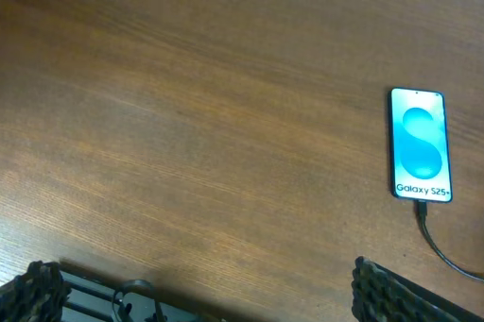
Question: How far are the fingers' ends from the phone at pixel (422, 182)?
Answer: 40.9 centimeters away.

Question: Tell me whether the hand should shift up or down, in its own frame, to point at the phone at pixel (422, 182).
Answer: You'd move down.

